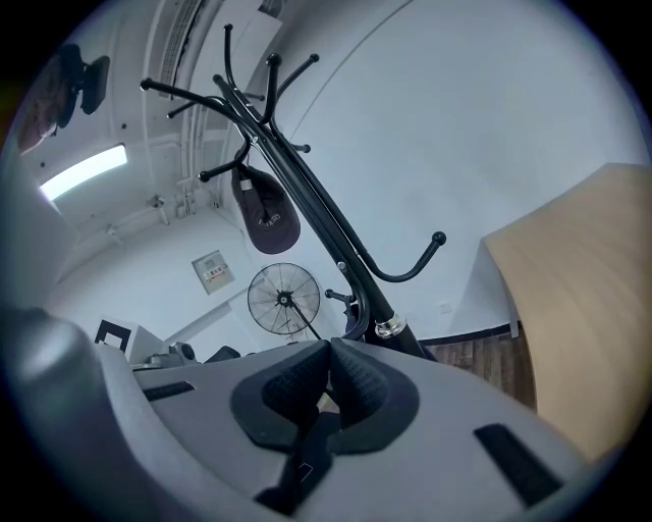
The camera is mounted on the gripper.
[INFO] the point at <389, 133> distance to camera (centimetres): 71.8
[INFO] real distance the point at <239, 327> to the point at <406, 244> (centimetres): 240.7
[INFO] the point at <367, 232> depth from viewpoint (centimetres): 109.2
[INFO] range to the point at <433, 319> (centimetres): 103.9
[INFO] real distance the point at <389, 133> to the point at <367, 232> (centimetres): 66.7
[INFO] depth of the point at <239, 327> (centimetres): 203.5
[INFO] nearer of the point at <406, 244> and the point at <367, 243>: point at <406, 244>
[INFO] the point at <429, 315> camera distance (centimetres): 104.9
